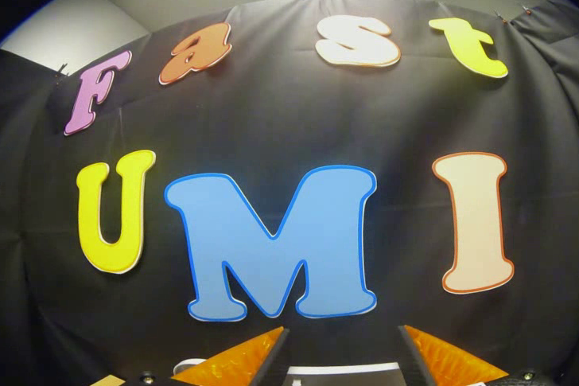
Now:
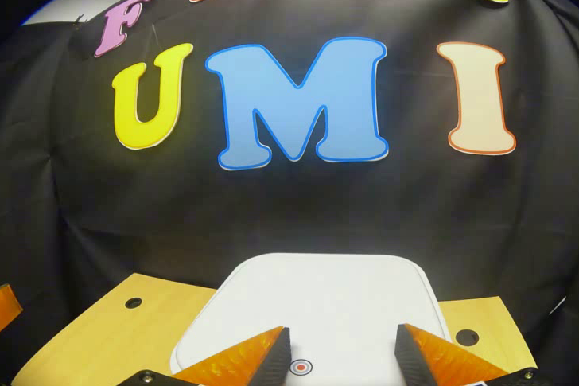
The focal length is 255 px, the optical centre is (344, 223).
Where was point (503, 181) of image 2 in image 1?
[498, 306]
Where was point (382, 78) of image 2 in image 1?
[371, 218]
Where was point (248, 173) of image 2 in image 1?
[222, 324]
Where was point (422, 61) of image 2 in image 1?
[416, 189]
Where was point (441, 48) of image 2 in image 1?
[438, 166]
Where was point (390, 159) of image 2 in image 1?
[378, 310]
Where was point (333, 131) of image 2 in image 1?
[315, 288]
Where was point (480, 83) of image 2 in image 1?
[479, 206]
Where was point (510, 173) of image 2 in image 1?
[505, 297]
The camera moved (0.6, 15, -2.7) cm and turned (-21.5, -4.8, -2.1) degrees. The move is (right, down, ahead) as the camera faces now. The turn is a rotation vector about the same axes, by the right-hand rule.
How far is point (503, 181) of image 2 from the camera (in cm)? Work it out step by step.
Same point in image 1: (498, 306)
Lens distortion: too large to triangulate
Depth ≈ 47.4 cm
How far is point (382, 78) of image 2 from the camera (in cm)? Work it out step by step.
Same point in image 1: (371, 218)
Lens distortion: too large to triangulate
Depth ≈ 39.5 cm
